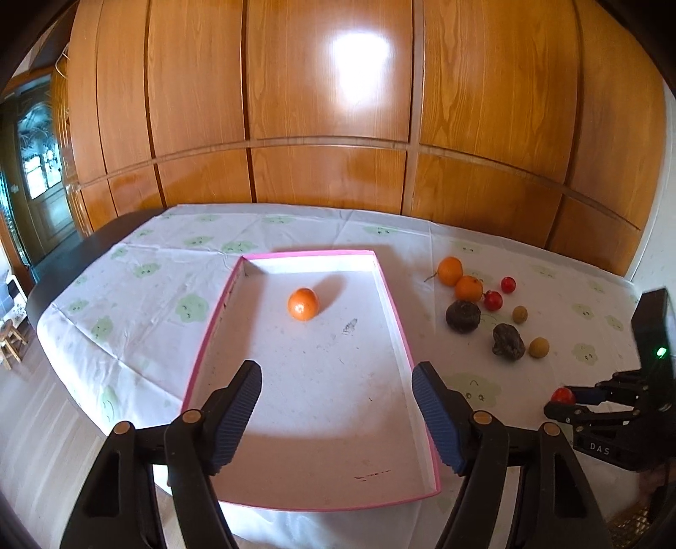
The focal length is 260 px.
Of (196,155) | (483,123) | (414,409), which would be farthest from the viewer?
(196,155)

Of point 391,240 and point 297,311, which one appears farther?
point 391,240

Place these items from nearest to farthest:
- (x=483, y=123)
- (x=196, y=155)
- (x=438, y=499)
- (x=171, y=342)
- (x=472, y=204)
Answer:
(x=438, y=499) → (x=171, y=342) → (x=483, y=123) → (x=472, y=204) → (x=196, y=155)

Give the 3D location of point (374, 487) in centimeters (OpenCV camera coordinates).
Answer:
(2.8, 14.0, 14.8)

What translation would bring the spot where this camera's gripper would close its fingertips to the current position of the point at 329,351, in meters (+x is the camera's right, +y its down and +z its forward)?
(-0.006, 0.021, 0.120)

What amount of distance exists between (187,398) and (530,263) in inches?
22.75

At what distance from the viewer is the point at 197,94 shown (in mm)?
448

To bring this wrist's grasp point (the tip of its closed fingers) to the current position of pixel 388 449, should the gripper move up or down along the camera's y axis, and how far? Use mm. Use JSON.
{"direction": "down", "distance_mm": 86}

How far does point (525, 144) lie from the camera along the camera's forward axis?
36.5cm

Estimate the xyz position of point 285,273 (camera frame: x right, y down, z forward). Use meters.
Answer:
(-0.070, -0.028, 0.352)

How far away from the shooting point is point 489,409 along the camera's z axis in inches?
7.81

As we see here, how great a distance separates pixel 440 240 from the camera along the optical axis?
17.65 inches

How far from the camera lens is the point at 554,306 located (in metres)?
0.315

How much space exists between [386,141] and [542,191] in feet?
1.221

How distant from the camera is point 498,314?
11.96 inches

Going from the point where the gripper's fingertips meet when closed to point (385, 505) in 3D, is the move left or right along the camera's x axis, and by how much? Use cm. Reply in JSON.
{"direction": "right", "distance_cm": 3.0}

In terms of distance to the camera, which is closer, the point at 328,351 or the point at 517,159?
the point at 328,351

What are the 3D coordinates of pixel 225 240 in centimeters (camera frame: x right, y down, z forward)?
(-20.2, -9.9, 43.8)

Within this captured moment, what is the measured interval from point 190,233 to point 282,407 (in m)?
0.440

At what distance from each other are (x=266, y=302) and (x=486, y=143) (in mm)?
511

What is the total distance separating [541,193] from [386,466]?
23.88 inches

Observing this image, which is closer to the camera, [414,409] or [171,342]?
[414,409]

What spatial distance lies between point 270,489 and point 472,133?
2.036ft

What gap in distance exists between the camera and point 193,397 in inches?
7.16

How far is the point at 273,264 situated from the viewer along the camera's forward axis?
0.346 metres

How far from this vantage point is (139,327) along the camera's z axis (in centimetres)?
26.9

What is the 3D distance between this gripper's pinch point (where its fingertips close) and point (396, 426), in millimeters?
106
